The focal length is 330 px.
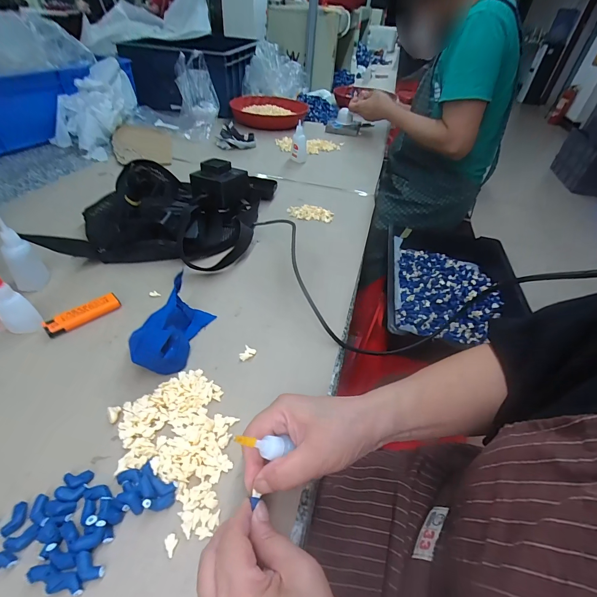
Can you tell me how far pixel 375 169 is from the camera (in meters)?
0.826

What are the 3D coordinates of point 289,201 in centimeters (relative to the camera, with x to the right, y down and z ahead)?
(-1.7, -19.5, 65.4)

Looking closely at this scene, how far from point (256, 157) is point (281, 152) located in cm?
7.1

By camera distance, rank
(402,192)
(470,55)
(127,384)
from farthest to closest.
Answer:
(402,192) → (470,55) → (127,384)

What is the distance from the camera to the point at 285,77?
1.263 metres

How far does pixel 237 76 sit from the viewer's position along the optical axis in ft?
3.769

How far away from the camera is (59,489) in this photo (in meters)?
0.256

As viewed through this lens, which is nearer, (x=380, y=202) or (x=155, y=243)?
(x=155, y=243)

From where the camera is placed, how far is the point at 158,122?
37.77 inches

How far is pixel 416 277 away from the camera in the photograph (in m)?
0.861

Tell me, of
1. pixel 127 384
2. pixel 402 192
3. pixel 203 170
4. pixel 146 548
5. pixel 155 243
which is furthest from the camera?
pixel 402 192

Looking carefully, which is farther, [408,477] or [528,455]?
[408,477]

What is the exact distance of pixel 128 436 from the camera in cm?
29.1

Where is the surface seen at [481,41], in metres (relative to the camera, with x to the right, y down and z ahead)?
(0.410, -0.576, 0.729)

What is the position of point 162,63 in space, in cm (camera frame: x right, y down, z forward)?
(-43.8, -75.6, 104.8)

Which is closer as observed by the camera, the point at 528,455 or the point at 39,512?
the point at 528,455

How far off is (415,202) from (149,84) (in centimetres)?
98.7

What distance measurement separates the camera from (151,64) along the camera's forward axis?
1.064 meters

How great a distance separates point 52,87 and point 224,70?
0.492 meters

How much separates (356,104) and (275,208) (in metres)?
0.606

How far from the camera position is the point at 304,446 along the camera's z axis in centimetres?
23.6

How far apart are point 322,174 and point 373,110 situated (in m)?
0.380

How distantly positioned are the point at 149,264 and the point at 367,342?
20.96 inches
